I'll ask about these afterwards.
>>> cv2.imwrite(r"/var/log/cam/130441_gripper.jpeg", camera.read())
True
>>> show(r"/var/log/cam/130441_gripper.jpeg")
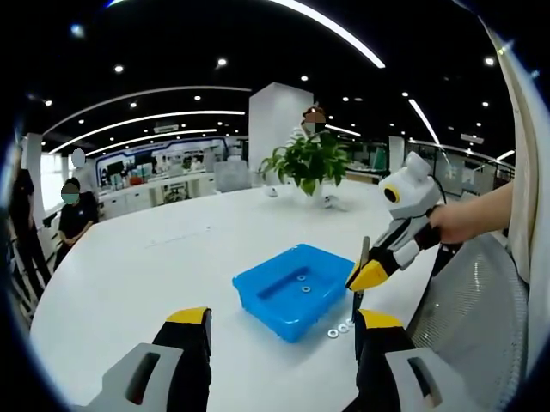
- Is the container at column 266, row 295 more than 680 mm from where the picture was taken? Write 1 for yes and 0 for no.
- 0
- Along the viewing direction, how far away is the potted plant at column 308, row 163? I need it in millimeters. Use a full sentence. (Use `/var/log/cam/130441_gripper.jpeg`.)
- In camera coordinates, the potted plant at column 308, row 163 has a depth of 675 mm.
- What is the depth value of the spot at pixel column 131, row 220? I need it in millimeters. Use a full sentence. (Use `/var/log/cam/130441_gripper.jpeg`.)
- The estimated depth of the spot at pixel column 131, row 220 from the camera is 662 mm.
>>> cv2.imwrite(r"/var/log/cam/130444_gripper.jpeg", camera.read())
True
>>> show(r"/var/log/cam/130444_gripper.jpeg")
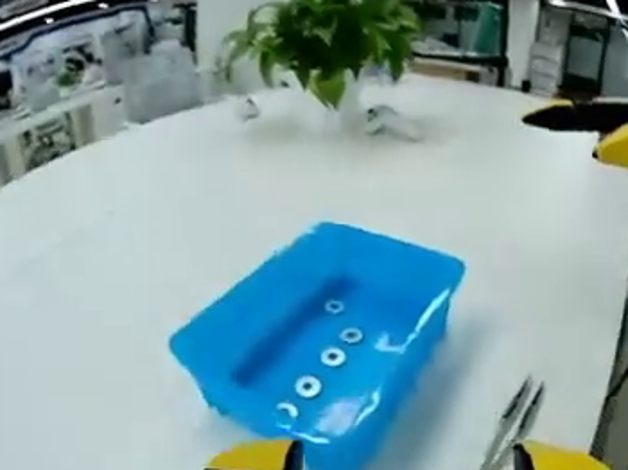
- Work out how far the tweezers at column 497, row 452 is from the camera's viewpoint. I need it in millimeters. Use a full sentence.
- The estimated depth of the tweezers at column 497, row 452 from the camera is 174 mm.
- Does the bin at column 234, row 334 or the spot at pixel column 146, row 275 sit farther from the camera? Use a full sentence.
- Measured from the camera, the farther of the bin at column 234, row 334 and the spot at pixel column 146, row 275 is the spot at pixel column 146, row 275.
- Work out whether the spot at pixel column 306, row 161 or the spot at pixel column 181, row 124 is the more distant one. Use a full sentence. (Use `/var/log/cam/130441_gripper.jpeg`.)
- Between the spot at pixel column 306, row 161 and the spot at pixel column 181, row 124, the more distant from the lens is the spot at pixel column 181, row 124.
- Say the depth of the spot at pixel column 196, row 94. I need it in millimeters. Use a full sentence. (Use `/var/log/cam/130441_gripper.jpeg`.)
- The spot at pixel column 196, row 94 is at a depth of 2887 mm.
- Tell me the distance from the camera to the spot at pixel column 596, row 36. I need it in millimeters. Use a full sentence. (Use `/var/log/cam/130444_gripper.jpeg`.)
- From where the picture was taken, the spot at pixel column 596, row 36 is about 3600 mm away.
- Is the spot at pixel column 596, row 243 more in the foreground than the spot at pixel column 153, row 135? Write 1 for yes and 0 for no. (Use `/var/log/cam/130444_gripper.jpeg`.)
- 1
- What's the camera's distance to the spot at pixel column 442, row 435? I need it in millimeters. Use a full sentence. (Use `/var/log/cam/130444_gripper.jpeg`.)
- The range from the camera to the spot at pixel column 442, row 435 is 192 mm.
